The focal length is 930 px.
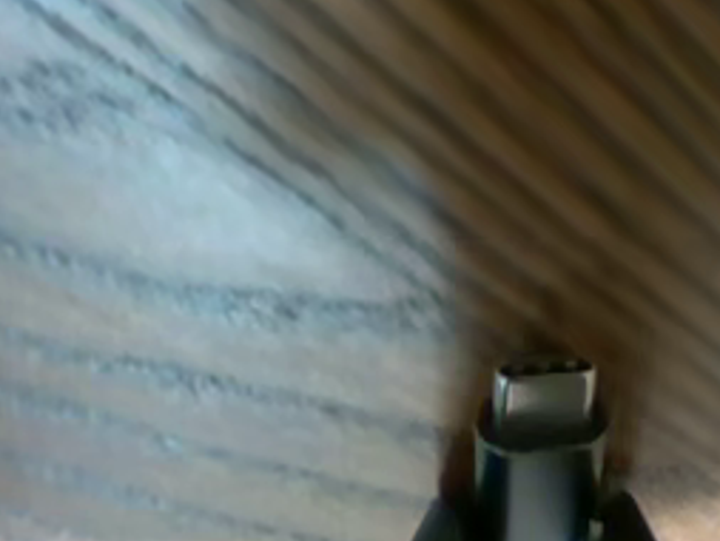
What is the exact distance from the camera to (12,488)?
0.103 meters

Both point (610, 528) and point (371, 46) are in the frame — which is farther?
point (610, 528)

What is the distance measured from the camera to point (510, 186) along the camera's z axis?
6.2 centimetres

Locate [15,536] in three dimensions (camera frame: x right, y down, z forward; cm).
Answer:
(-3.6, 2.8, 11.1)

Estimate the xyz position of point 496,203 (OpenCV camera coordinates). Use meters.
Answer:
(0.009, -0.005, 0.063)

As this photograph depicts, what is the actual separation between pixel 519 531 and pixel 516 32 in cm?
4.8

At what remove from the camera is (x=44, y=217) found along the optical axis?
0.237 ft

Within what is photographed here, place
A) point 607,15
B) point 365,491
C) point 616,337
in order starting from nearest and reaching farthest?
point 607,15 → point 616,337 → point 365,491

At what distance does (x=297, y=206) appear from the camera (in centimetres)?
6.7

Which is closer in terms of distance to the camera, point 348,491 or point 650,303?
point 650,303

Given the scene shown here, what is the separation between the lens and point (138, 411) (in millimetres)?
90

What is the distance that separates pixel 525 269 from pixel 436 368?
0.014m

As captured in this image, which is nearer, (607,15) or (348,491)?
(607,15)

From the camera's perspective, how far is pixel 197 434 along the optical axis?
9.1 centimetres

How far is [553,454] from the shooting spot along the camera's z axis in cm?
7.7

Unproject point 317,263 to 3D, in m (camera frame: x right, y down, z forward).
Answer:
(-0.003, -0.001, 0.071)

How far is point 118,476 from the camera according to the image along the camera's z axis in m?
0.099

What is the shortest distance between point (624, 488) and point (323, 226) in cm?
4.1

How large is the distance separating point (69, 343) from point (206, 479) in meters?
0.022

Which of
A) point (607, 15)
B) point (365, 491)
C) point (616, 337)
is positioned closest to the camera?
point (607, 15)

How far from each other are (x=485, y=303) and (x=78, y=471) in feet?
0.160

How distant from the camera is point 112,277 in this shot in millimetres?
76

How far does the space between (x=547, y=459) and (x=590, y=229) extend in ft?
0.078
